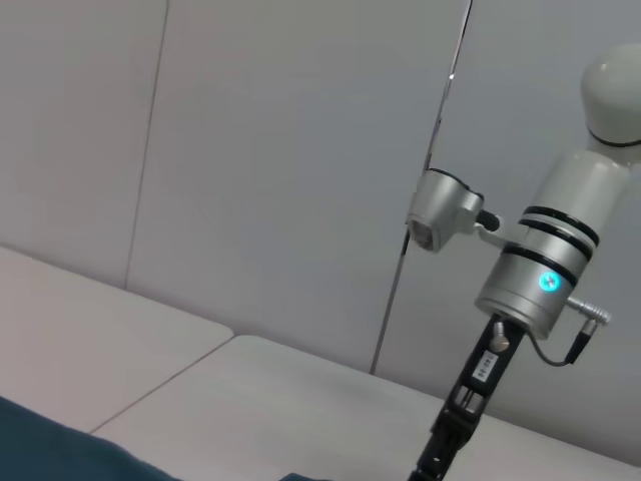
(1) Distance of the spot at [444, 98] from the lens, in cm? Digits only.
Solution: 74.1
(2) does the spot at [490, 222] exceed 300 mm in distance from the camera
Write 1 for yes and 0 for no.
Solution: 1
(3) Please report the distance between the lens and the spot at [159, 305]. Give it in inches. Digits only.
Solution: 34.5
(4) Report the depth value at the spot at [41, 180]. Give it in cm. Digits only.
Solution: 92.0
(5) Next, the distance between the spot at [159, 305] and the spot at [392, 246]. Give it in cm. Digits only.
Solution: 34.5
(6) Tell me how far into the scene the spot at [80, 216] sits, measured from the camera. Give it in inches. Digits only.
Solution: 35.9
